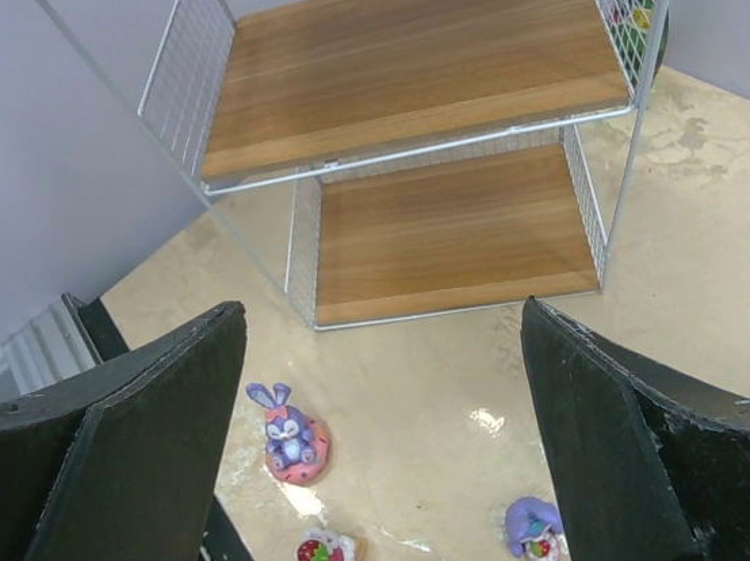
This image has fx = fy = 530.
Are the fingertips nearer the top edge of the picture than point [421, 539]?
yes
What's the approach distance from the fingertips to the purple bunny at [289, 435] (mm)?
roughly 95 mm
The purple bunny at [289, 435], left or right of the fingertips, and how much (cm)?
9 cm left
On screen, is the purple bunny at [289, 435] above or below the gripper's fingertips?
below
